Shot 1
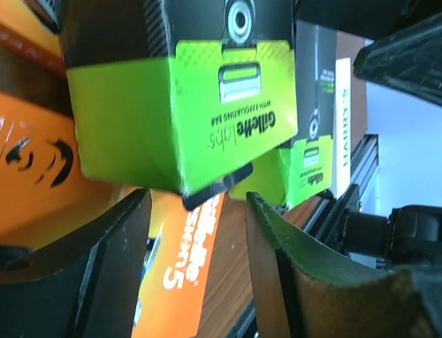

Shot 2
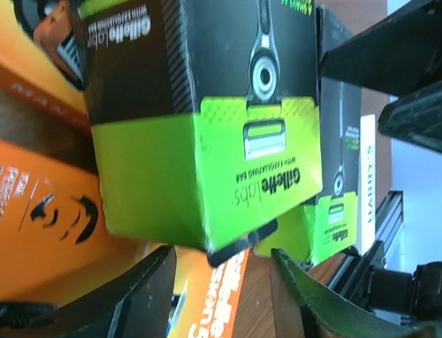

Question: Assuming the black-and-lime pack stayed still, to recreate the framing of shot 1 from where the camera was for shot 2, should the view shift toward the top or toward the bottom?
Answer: toward the bottom

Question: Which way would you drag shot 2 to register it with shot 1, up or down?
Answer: up

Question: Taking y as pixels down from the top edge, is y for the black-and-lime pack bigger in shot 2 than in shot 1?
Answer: yes

